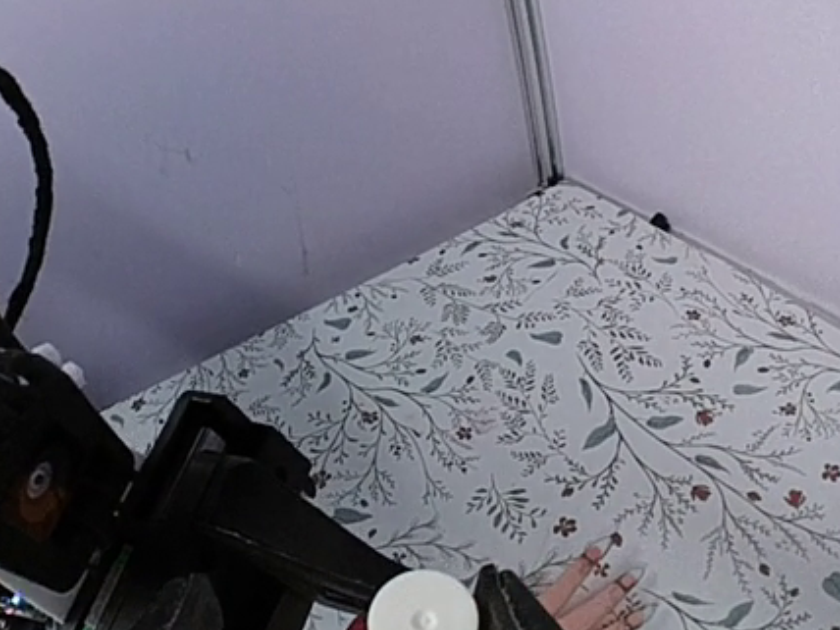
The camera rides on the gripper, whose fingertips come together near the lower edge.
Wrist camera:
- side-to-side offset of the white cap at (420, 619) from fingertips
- 0.011 m right
